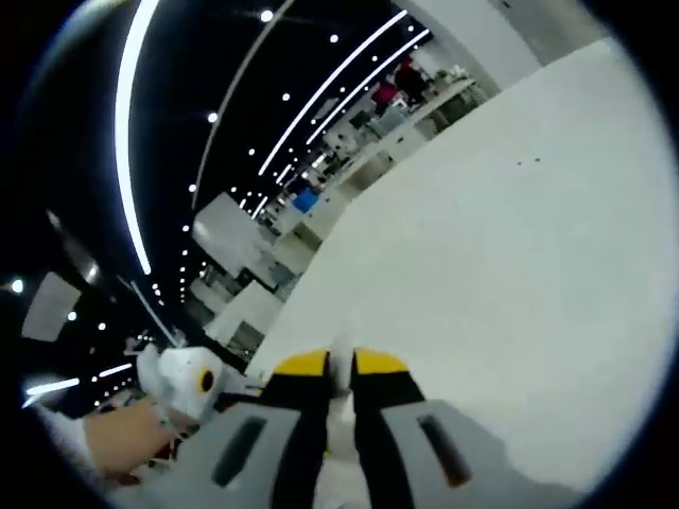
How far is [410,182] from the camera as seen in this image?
1.897 ft

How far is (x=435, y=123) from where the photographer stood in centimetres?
227.1

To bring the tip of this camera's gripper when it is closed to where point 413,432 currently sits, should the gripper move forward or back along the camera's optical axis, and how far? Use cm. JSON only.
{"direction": "back", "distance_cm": 8.0}

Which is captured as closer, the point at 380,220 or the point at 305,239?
the point at 380,220

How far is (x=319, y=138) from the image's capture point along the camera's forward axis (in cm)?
515.7

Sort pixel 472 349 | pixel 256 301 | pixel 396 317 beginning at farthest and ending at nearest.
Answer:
pixel 256 301 > pixel 396 317 > pixel 472 349

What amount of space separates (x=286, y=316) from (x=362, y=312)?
31.8cm

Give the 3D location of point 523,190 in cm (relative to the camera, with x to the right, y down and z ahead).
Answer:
(23.4, -8.0, 20.4)

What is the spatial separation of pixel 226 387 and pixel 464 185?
0.462 metres

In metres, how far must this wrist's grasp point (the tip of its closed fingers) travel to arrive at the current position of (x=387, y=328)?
0.139

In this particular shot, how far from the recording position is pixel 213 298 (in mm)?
4436

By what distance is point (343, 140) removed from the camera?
5.041m

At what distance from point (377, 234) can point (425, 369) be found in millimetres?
356

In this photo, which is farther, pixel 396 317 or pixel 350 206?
pixel 350 206

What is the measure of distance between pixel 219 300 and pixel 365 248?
4999 mm

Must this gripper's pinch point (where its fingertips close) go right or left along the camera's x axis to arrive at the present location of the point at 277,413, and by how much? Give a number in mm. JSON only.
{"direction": "left", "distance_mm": 33}

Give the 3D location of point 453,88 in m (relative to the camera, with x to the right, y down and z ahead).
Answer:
(1.253, -1.825, 1.717)

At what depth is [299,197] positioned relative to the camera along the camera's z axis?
9.620ft

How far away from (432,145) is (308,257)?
3.173m

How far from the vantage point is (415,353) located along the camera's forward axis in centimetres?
19.3

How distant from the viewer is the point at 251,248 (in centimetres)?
408.4

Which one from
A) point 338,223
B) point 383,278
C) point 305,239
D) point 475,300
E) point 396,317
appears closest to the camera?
point 475,300

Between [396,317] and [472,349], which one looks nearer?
[472,349]

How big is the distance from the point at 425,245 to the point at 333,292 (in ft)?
0.728

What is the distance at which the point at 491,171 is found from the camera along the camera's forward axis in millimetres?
289

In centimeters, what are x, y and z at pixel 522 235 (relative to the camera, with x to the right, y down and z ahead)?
(18.9, -1.8, 17.3)

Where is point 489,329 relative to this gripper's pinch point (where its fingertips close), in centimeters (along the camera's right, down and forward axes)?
(11.3, 0.9, 2.0)
